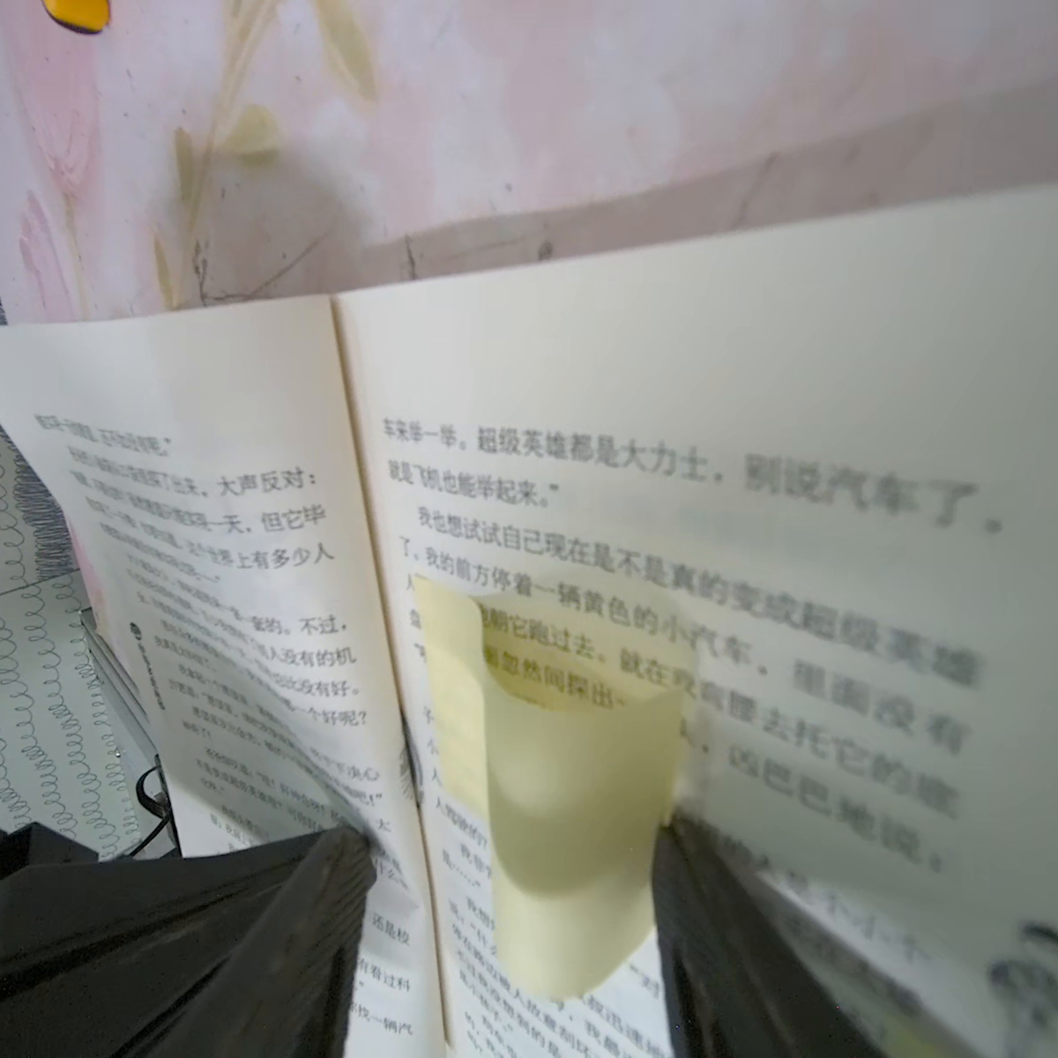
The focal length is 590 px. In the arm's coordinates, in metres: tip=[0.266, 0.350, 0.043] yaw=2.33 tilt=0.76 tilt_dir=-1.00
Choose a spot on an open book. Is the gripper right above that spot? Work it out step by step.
Open book: at (233, 548)
Where the gripper would land: (524, 839)
Offset right in the picture ≈ -0.072 m
Offset up in the picture ≈ 0.032 m
Picture right, in the arm's axes = (cos(yaw), sin(yaw)) = (cos(2.33), sin(2.33)) = (-0.688, 0.725)
Picture up, in the arm's axes = (-sin(yaw), cos(yaw)) = (-0.725, -0.688)
Move = offset right × picture right + offset up × picture up = -0.072 × (-0.688, 0.725) + 0.032 × (-0.725, -0.688) = (0.026, -0.074) m
Target = tip + move = (0.266, 0.350) + (0.026, -0.074) = (0.292, 0.276) m
Length of the move = √(0.026² + (-0.074)²) = 0.078 m
Lined up (within 0.02 m)? 0.078 ≥ 0.02, so no
